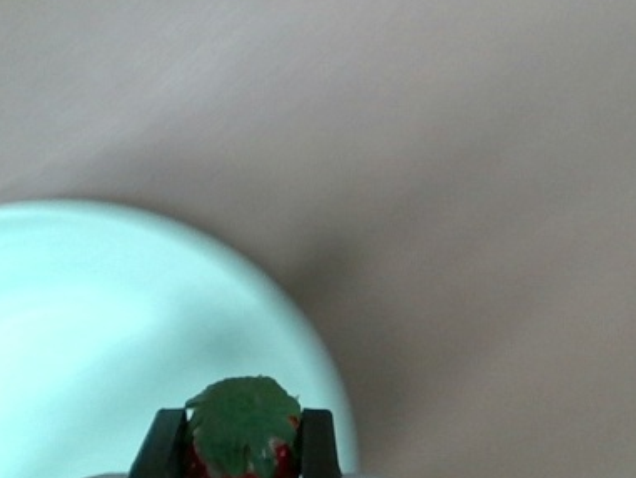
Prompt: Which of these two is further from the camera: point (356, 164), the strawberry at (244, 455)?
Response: Point (356, 164).

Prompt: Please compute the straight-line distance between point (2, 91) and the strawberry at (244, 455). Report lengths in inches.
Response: 6.2 inches.

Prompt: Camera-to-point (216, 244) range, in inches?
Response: 9.4 inches.

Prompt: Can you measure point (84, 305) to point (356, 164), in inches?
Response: 4.4 inches.

